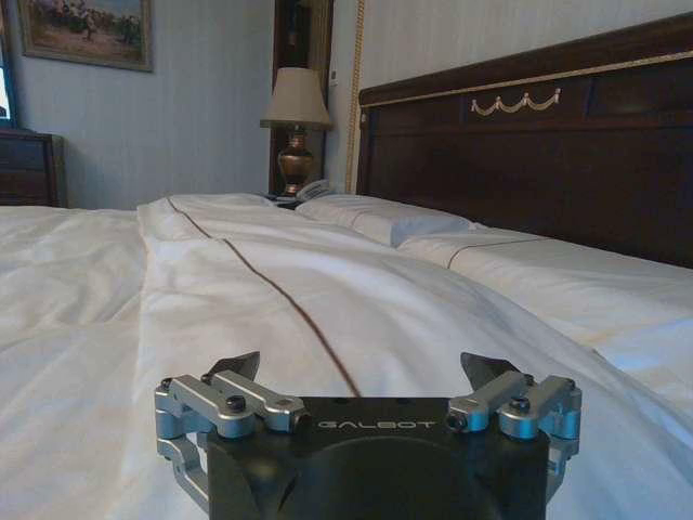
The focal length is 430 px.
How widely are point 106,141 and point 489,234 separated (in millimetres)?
3073

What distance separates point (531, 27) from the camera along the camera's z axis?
1.266m

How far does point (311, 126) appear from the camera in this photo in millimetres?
2362

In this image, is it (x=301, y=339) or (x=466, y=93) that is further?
(x=466, y=93)

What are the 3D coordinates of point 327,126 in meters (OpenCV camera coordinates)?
(-0.082, -0.779, 2.409)

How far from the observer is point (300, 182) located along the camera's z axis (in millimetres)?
2496

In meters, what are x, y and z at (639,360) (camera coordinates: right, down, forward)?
(0.403, 0.132, 0.570)

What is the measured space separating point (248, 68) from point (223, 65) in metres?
0.198

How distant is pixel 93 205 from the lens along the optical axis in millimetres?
3184

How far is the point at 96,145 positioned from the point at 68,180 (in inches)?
12.81

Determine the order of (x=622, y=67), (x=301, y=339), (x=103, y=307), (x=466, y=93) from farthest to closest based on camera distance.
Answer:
(x=466, y=93)
(x=622, y=67)
(x=103, y=307)
(x=301, y=339)

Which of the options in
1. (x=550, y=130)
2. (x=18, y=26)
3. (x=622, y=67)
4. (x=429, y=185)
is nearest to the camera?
(x=622, y=67)

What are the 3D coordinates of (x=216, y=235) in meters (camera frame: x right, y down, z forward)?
(-0.222, -0.048, 0.746)

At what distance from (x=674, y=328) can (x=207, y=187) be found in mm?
3410

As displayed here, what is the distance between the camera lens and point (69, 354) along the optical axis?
459 millimetres

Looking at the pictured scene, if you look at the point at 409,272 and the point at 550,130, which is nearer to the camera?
the point at 409,272

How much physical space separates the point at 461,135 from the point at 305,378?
1390mm

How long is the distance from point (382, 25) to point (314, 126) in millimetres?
621

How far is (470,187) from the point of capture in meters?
1.482

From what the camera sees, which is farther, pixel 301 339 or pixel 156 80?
pixel 156 80

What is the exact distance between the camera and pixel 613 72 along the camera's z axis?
3.341 ft

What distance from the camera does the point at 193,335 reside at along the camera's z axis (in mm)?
390

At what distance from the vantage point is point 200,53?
3253 millimetres
